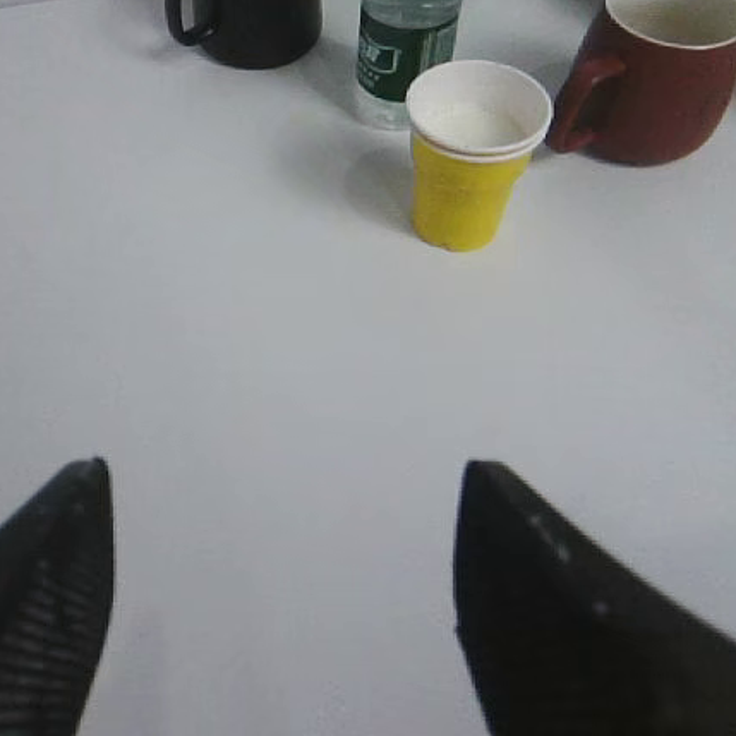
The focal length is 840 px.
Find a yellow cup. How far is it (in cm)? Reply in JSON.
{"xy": [481, 117], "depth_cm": 45.1}
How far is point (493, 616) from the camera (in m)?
0.102
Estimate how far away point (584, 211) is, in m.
0.487
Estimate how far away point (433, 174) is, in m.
0.433
